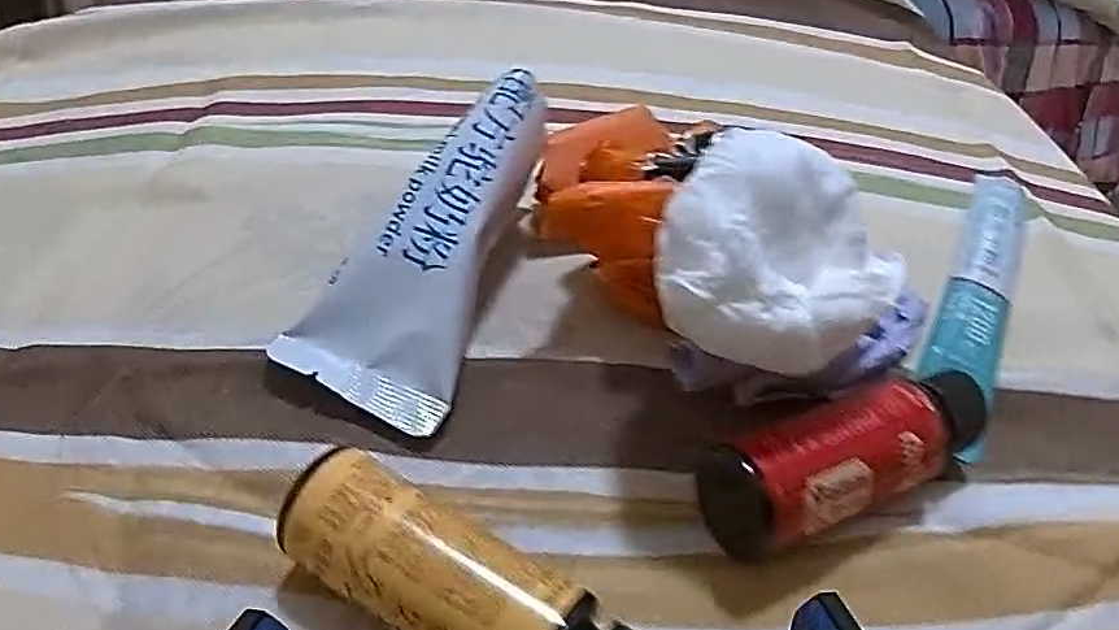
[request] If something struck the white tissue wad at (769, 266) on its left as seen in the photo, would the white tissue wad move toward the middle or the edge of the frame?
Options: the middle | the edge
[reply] the edge
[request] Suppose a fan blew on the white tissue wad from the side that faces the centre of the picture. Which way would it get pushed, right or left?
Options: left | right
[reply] right
